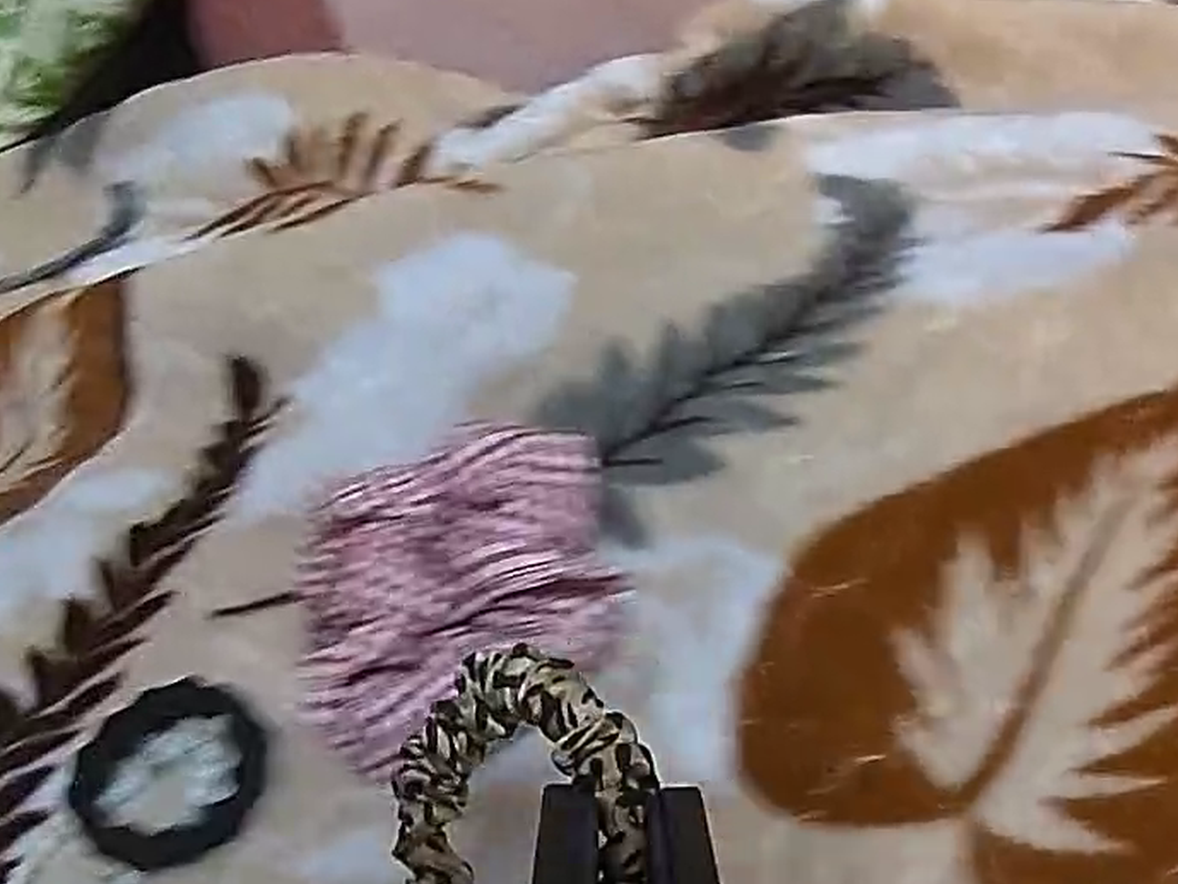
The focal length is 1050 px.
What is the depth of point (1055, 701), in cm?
19.4
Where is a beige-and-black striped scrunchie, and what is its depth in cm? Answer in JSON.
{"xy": [503, 689], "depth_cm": 13.4}
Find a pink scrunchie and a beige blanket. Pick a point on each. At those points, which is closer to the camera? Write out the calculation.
Pink scrunchie: pixel (465, 551), depth ≈ 22.9 cm
Beige blanket: pixel (1168, 604), depth ≈ 20.0 cm
Depths: 20.0 < 22.9
Closer to the camera: beige blanket
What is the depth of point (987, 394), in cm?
25.1
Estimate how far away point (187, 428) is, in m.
0.35
